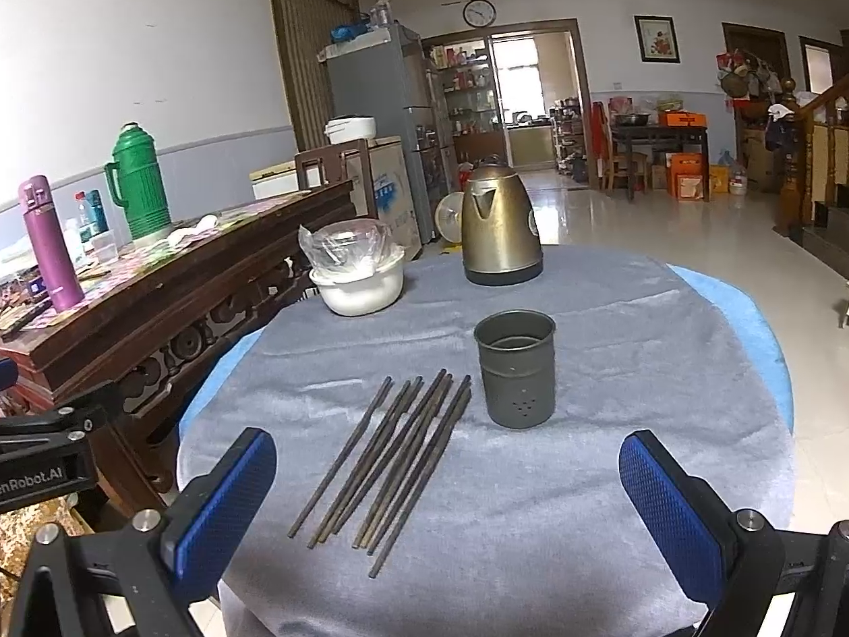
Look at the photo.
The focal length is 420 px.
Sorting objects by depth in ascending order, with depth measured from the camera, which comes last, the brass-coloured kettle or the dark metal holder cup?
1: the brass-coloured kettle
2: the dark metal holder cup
1: the brass-coloured kettle
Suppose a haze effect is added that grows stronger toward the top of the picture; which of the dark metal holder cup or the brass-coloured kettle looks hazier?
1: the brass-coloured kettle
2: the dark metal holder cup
1: the brass-coloured kettle
